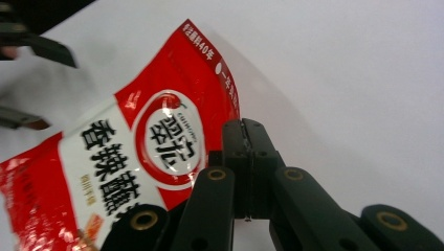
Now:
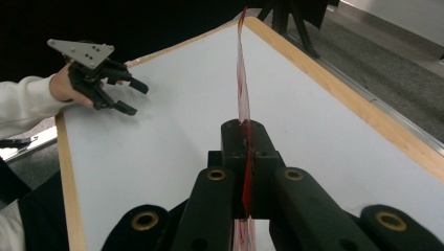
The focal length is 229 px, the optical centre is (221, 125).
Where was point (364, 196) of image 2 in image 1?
out of view
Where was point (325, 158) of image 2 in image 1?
out of view
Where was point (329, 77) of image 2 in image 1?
out of view
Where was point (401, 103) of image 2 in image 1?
out of view
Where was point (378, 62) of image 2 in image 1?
out of view
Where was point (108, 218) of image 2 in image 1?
out of view
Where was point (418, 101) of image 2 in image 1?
out of view
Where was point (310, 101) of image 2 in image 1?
out of view
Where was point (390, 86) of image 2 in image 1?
out of view
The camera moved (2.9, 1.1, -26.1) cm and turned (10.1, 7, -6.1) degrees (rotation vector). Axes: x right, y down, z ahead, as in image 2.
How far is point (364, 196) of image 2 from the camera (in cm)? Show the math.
Same point in image 1: out of view, so can't triangulate
Depth ≈ 34.3 cm
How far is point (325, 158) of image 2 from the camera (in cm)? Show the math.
Same point in image 1: out of view, so can't triangulate
Depth ≈ 38.2 cm
